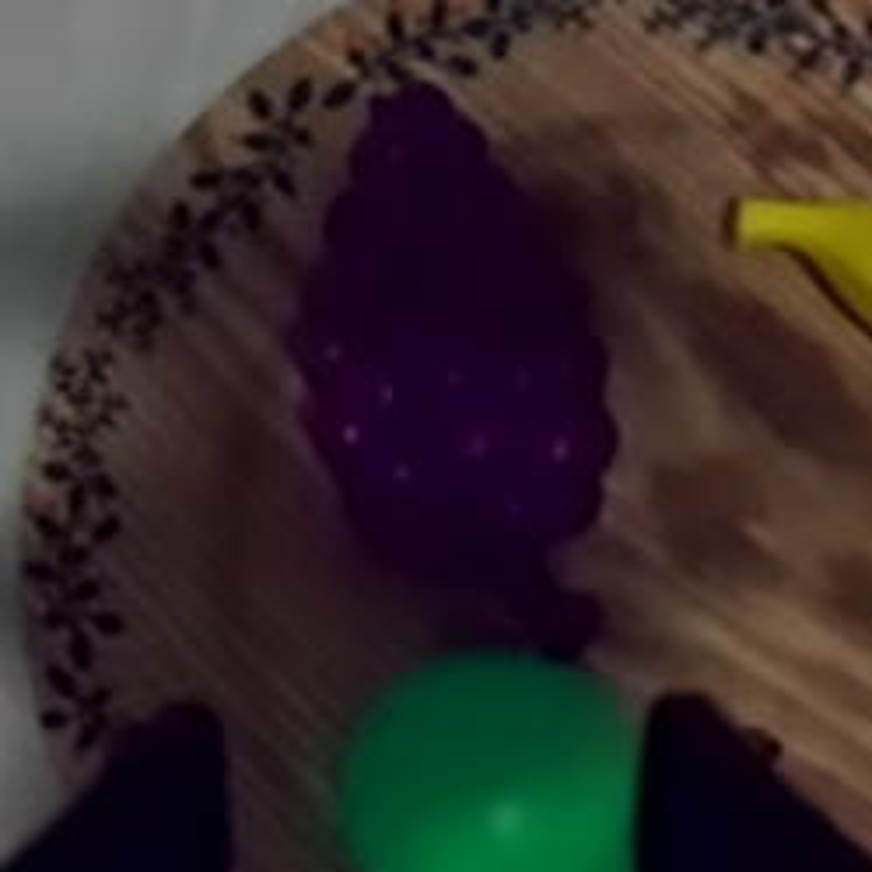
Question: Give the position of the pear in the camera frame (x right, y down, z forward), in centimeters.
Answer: (0.2, 6.8, 25.6)

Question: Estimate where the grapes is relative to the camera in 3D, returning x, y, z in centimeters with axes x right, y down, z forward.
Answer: (-0.6, -1.3, 26.8)

